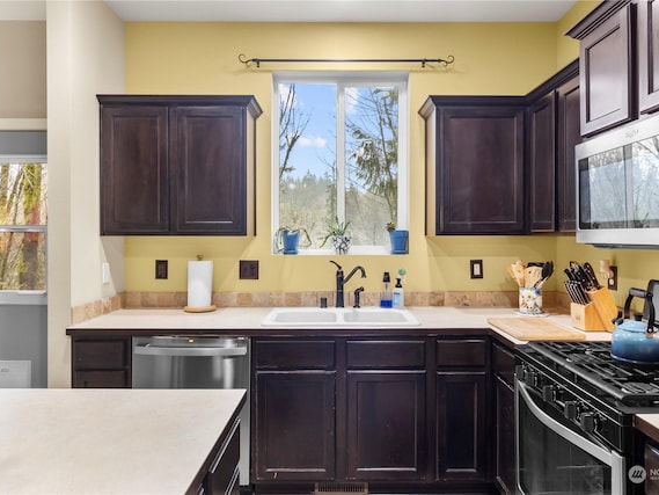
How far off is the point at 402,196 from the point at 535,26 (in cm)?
149

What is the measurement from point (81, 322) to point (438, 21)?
2.96m

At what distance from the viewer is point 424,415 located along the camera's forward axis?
7.71 ft

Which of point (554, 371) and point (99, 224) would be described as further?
point (99, 224)

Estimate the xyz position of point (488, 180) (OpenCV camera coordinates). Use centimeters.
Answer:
(99, -42, 269)

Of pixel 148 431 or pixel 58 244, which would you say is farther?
pixel 58 244

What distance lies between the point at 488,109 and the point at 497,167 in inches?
14.2

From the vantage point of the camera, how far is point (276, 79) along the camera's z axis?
3.14 metres

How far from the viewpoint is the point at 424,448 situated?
2357 millimetres

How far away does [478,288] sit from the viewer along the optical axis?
3.02 m

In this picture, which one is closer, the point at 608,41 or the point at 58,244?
the point at 608,41

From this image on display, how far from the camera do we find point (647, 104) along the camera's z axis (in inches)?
60.3

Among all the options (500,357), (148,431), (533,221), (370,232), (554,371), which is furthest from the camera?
(370,232)

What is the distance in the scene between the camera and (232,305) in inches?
119

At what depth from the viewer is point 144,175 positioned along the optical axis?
2737 mm

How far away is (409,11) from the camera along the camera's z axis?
2873 mm

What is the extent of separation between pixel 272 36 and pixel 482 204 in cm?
183

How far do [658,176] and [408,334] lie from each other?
1.34 m

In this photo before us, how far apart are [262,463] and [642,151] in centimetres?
226

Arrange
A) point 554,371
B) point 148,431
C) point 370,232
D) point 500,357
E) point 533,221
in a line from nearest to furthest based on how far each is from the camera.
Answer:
1. point 148,431
2. point 554,371
3. point 500,357
4. point 533,221
5. point 370,232

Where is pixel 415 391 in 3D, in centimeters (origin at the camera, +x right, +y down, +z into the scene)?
(46, 78, 235)

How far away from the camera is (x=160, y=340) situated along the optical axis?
7.82 feet

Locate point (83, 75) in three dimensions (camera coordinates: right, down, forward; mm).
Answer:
(-1420, -993, 2591)
